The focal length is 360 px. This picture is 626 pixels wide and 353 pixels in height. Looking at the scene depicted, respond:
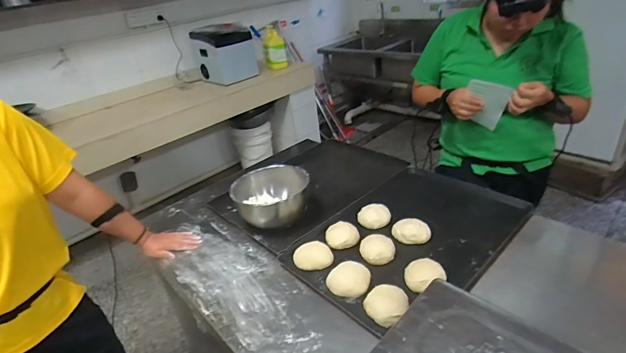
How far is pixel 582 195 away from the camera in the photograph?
7.256ft

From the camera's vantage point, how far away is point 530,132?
108.8 centimetres

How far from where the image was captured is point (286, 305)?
80.3 centimetres

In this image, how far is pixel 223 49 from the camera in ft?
8.06

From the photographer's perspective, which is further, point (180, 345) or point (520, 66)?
point (180, 345)

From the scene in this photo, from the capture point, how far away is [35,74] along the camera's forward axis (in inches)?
86.75

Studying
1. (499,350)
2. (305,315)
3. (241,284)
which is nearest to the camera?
(499,350)

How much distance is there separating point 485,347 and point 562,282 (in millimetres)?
387

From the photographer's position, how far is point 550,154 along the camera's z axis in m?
1.14

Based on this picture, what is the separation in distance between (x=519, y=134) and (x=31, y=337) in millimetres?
1392

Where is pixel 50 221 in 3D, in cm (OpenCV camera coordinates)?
(-64.4, 10.9, 89.2)

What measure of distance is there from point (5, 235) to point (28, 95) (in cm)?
187.7

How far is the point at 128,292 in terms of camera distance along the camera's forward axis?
2.10 metres

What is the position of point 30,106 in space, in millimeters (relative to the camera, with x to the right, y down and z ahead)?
(-1583, -392, 2036)

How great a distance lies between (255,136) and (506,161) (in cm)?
193.2

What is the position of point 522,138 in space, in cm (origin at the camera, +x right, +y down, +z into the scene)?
(63.7, -11.6, 110.3)

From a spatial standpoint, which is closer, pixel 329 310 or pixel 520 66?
pixel 329 310

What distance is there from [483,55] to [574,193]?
1.63m

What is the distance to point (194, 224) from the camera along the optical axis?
1.12m

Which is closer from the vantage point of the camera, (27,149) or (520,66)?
(27,149)

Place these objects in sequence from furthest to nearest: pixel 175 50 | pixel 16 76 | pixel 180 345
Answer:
pixel 175 50, pixel 16 76, pixel 180 345

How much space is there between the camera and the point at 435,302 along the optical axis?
64.0 cm

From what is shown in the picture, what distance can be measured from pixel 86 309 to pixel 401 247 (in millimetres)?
865
